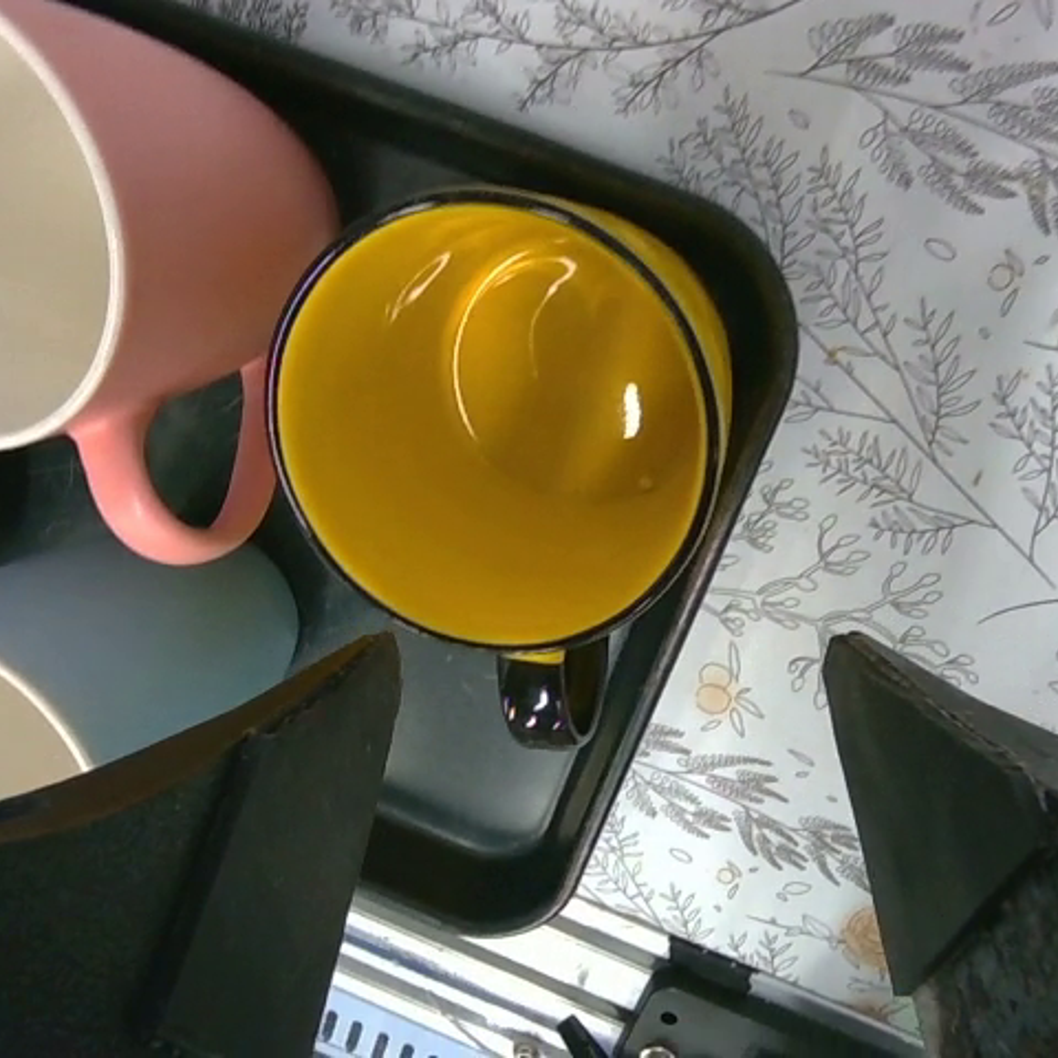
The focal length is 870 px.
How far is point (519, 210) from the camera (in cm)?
14.8
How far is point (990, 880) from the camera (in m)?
0.083
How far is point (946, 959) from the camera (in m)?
0.095
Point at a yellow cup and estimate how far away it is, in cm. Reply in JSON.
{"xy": [503, 364], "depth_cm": 23.7}
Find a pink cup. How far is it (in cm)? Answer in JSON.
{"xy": [115, 219], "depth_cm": 14.2}
